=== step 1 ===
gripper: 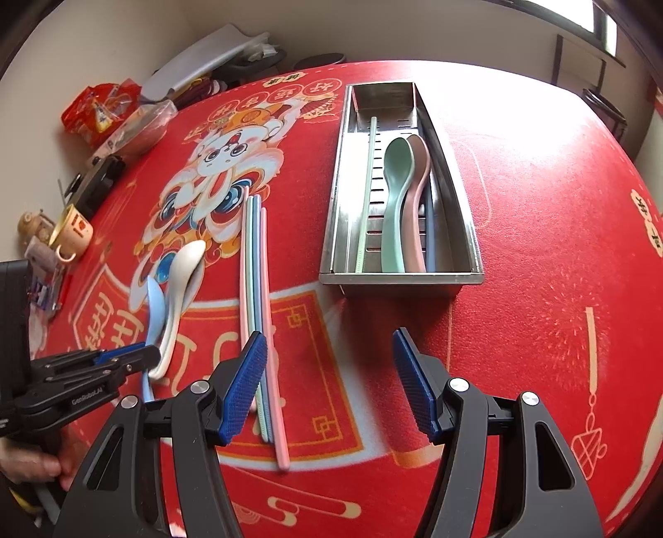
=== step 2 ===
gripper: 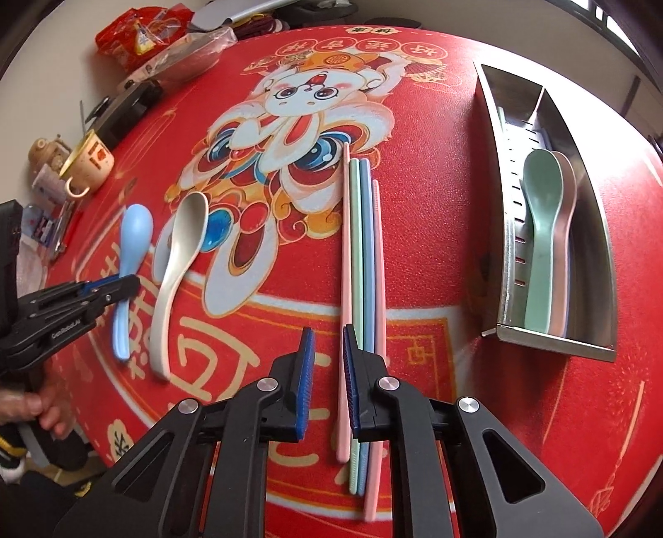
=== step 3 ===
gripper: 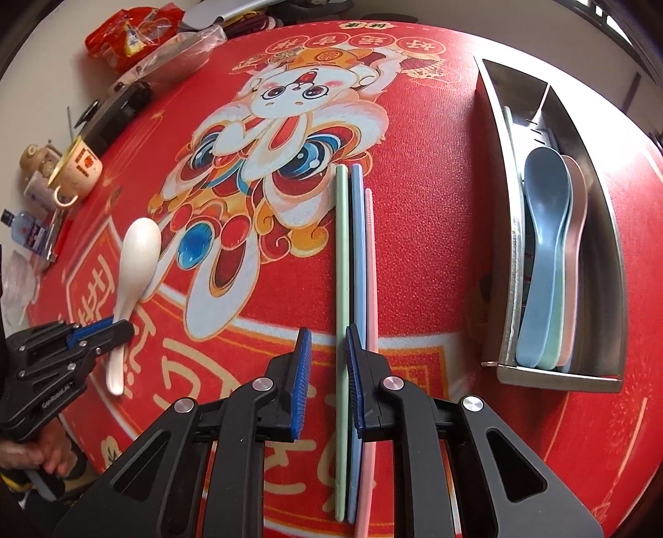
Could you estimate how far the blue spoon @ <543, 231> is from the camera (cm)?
11.0

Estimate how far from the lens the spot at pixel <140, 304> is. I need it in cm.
17.0

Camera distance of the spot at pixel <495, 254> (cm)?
12.5

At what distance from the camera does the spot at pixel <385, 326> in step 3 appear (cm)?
13.1

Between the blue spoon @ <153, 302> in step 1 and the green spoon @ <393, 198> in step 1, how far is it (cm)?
23.1

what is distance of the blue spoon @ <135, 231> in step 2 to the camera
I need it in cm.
17.8

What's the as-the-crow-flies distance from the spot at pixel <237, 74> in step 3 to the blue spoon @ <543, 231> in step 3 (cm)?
41.1

